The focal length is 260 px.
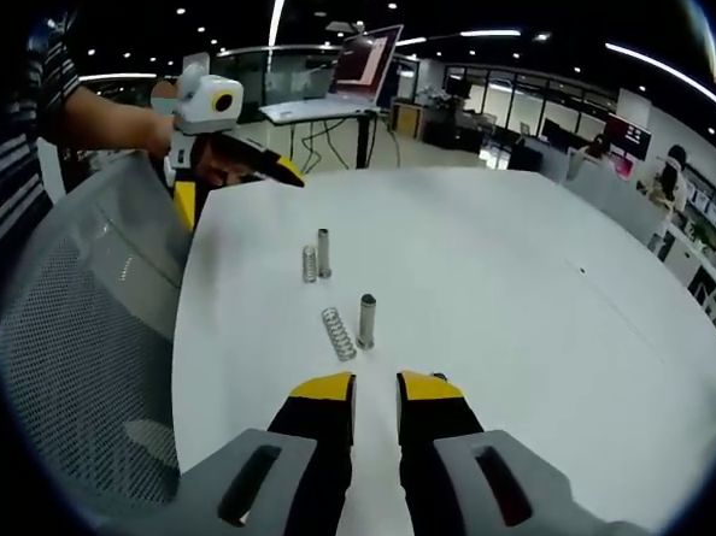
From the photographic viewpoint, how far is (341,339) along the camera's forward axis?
0.732ft

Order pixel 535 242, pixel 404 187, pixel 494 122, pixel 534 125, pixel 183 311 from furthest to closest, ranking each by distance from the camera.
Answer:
pixel 494 122 > pixel 534 125 > pixel 404 187 > pixel 535 242 > pixel 183 311

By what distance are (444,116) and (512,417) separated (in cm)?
504.6

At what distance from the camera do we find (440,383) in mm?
92

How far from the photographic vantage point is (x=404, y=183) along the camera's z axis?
1.799ft

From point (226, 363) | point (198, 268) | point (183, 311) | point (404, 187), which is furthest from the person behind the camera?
point (404, 187)

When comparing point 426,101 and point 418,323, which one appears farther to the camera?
point 426,101

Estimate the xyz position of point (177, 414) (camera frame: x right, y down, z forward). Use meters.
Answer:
(-0.150, 0.121, 0.145)

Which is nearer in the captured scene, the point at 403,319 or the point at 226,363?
the point at 226,363

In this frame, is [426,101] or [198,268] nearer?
[198,268]

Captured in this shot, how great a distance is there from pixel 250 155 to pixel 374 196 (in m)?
0.261

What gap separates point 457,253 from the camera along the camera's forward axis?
1.122 ft

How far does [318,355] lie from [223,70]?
558.6cm

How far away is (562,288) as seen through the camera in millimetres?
288

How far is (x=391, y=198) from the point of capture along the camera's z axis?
1.567ft

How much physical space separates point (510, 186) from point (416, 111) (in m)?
4.362

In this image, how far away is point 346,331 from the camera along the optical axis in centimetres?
23.1

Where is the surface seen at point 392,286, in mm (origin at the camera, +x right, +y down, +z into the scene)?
(38, 20, 283)

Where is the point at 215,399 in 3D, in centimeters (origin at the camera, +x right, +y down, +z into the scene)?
(-11.7, 10.7, 16.4)

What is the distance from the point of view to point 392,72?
164.42 inches

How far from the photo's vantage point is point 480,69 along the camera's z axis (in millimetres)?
3732

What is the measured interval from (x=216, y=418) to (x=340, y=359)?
11.8 centimetres

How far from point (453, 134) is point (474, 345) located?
4999 mm
